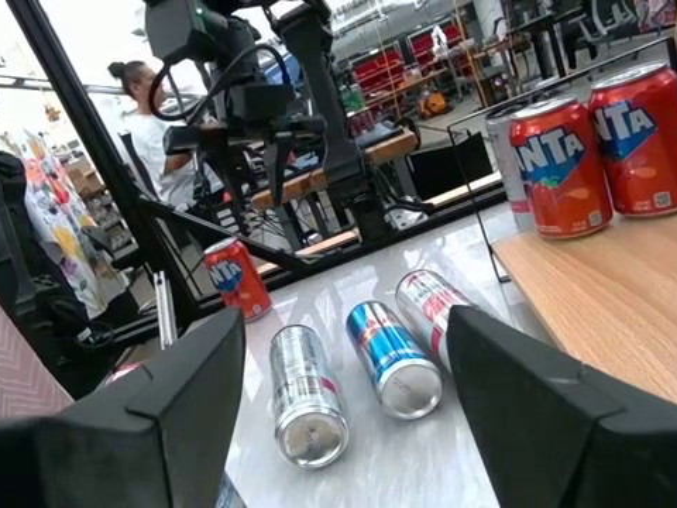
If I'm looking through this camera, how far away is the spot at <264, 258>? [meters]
~0.806m.
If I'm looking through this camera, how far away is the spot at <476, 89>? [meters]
~4.567m.
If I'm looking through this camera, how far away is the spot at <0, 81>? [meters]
~3.050m.
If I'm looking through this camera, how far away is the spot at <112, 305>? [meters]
~3.491m.
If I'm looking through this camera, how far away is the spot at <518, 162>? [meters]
~0.443m.
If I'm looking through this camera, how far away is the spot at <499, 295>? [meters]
~0.483m.
